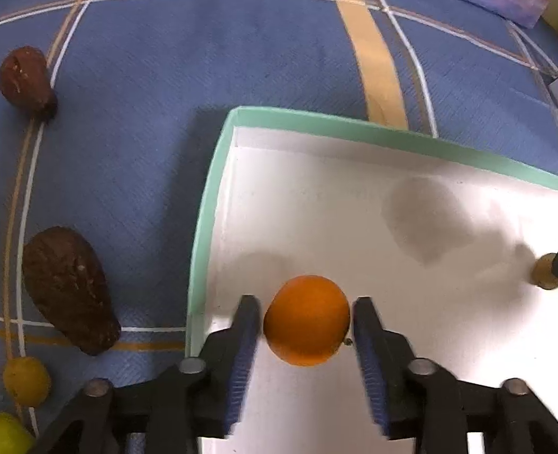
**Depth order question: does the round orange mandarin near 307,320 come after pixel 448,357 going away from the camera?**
Nope

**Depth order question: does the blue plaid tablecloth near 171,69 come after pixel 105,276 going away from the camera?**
Yep

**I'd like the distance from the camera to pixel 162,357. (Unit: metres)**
0.128 m

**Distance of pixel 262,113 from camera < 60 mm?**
Nope

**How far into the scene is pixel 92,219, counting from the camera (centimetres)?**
13.8 cm

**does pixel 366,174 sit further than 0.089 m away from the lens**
Yep

